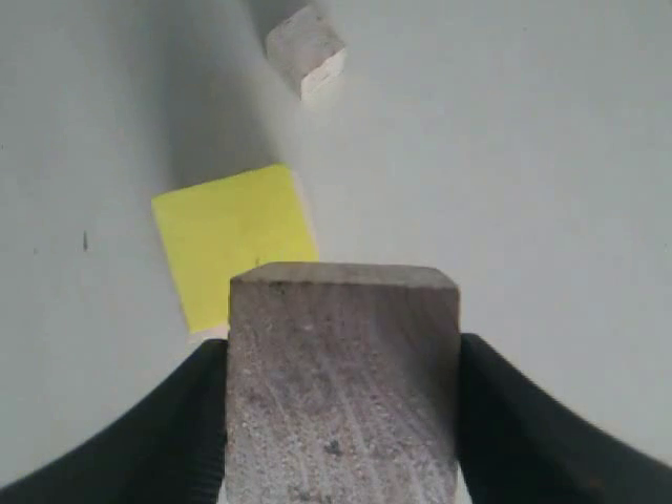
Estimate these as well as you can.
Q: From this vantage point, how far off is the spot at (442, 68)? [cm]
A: ~39.8 cm
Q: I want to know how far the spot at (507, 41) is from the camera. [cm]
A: ~40.7 cm
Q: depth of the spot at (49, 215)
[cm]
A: ~35.8 cm
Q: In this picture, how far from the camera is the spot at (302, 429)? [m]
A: ~0.079 m
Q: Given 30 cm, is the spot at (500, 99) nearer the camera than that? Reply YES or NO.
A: NO
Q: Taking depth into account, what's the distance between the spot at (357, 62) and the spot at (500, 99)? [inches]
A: ~4.4 in
